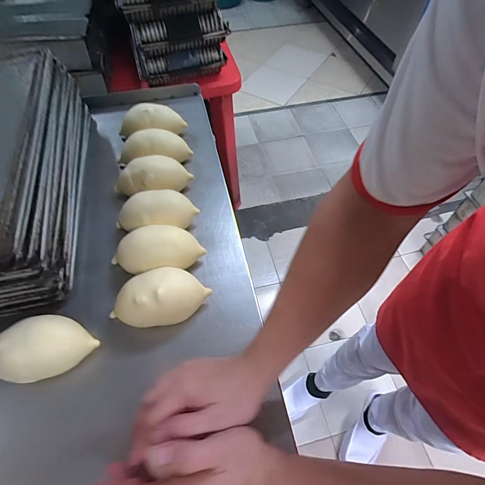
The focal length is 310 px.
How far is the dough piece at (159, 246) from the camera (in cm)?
46.0
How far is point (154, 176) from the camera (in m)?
0.522
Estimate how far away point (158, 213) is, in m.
0.478
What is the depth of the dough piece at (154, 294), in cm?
42.0
